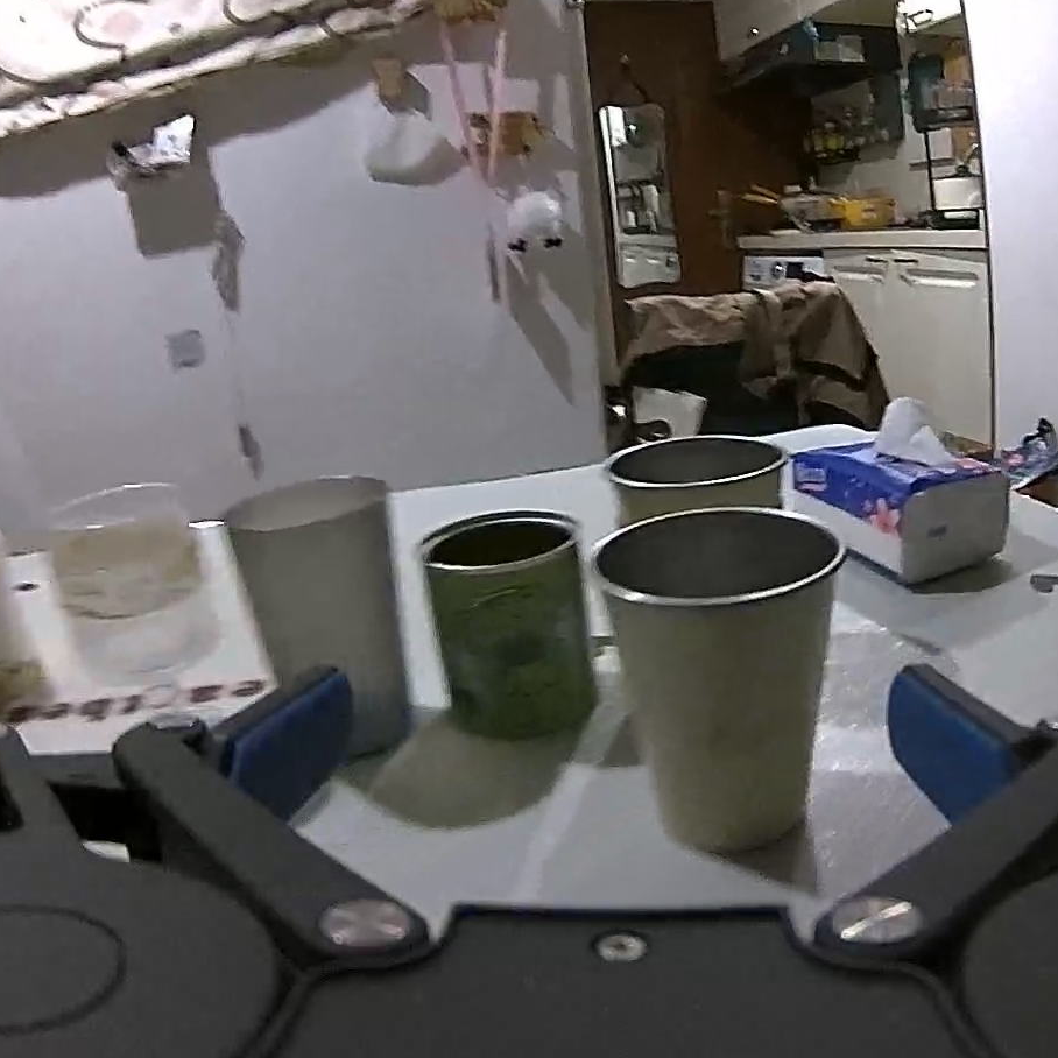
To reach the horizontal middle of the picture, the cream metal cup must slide left.
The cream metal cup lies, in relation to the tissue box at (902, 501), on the left side of it in the image.
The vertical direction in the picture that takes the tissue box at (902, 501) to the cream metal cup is down.
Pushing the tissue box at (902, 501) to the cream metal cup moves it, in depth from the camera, closer
